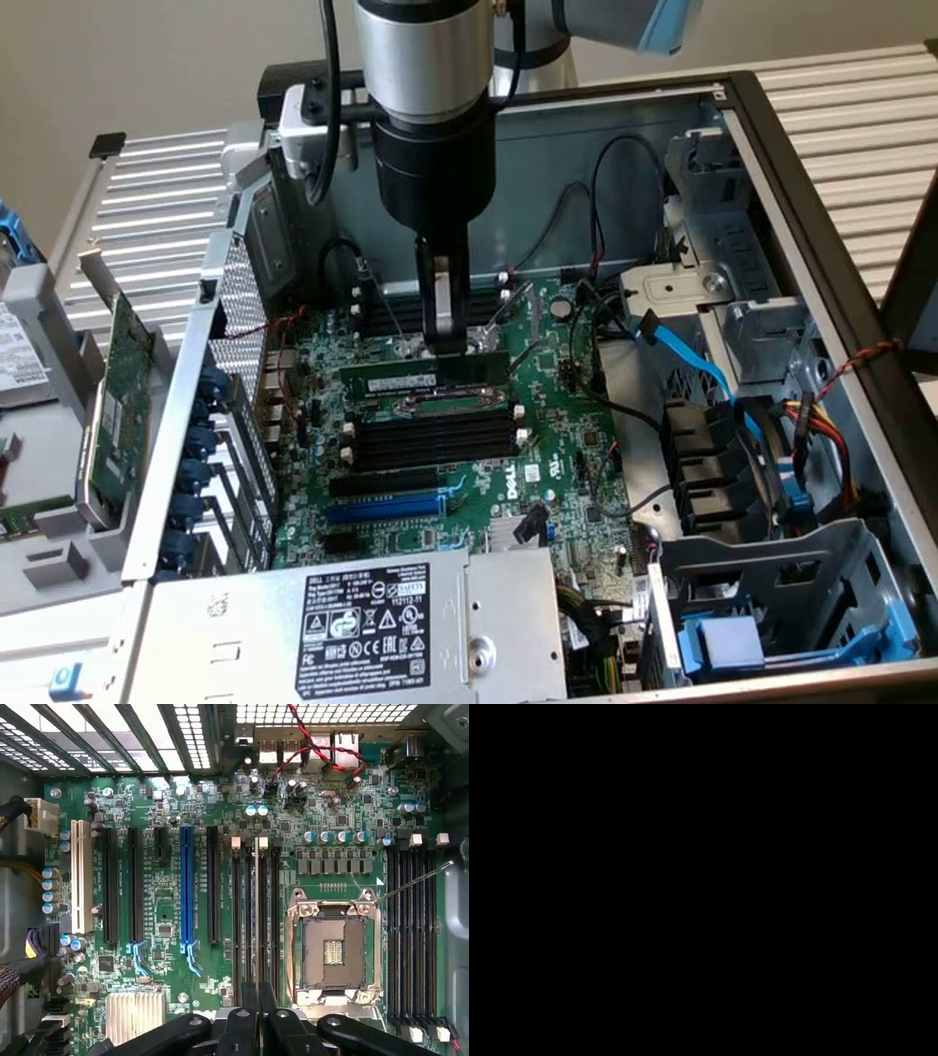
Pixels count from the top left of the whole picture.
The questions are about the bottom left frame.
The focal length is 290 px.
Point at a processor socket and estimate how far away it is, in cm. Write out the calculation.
Location: (333, 952)
Edges: (285, 953), (380, 953)
Apparent span = 380 - 285 = 95 px
Physical span ≈ 7.7 cm
Depth = focal length × physical span / apparent span = 290 × 7.7 / 95 = 23.5 cm
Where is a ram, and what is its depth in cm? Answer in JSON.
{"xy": [256, 908], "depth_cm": 22.1}
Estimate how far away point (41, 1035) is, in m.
0.210
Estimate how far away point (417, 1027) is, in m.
0.219
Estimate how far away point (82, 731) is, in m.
0.164
